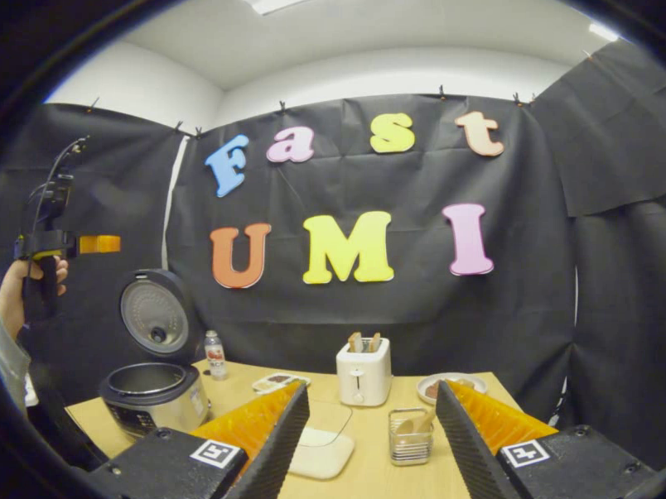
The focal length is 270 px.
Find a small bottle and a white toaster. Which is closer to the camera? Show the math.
Small bottle: pixel (214, 346), depth ≈ 77.9 cm
White toaster: pixel (364, 367), depth ≈ 65.0 cm
Comparison: 65.0 < 77.9
Answer: white toaster
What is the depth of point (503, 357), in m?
0.919
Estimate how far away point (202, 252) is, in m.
1.099
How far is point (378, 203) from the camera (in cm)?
104.8
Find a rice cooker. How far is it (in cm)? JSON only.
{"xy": [158, 313], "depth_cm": 48.8}
